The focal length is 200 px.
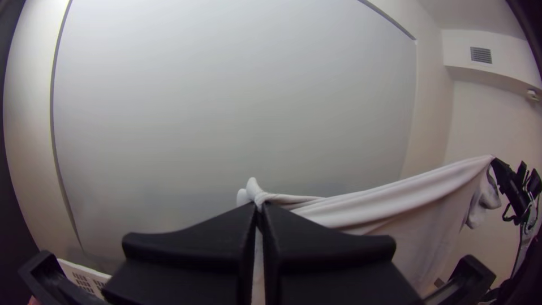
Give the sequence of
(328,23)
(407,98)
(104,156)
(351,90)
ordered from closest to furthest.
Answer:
(104,156), (328,23), (351,90), (407,98)

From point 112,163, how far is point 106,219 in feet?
0.733

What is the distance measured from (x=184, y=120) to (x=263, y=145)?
9.63 inches

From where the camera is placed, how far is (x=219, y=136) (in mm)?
541

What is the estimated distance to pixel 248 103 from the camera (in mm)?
547

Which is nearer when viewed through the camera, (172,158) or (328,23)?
(172,158)

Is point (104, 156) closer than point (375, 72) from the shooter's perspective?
Yes

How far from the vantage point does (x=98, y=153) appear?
16.30 inches

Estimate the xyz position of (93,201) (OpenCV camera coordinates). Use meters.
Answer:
(-0.590, 0.164, 0.432)

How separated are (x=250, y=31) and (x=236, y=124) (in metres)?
0.284

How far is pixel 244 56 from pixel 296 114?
0.241 metres

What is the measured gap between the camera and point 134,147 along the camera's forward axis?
45.8cm

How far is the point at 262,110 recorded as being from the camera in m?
0.566

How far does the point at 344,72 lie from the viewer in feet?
2.066

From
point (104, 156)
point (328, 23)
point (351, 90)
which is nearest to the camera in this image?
point (104, 156)

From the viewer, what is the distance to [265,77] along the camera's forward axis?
543 mm

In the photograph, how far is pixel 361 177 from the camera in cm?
79.0

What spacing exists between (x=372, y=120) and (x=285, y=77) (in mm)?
424

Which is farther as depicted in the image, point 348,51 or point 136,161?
point 348,51

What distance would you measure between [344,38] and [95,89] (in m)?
0.848

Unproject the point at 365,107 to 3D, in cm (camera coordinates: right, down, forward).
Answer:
(38.1, -18.1, 70.3)

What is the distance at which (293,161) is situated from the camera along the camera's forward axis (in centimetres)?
64.7

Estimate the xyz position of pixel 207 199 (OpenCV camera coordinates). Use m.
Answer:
(-0.198, 0.147, 0.575)
